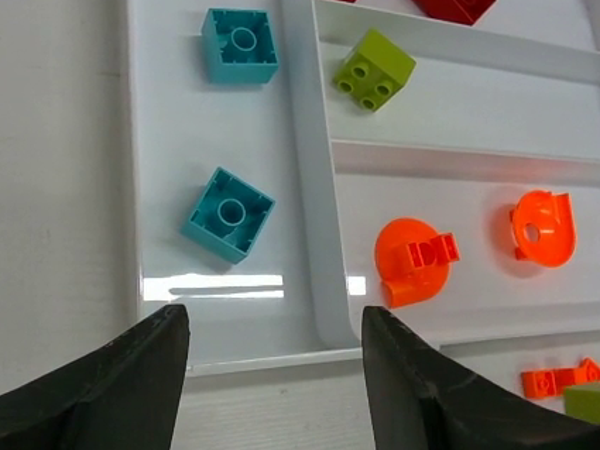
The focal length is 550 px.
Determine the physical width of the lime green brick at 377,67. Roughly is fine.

3 cm

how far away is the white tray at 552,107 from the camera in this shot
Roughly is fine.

38 cm

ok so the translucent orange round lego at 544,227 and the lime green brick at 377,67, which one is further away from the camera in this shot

the translucent orange round lego

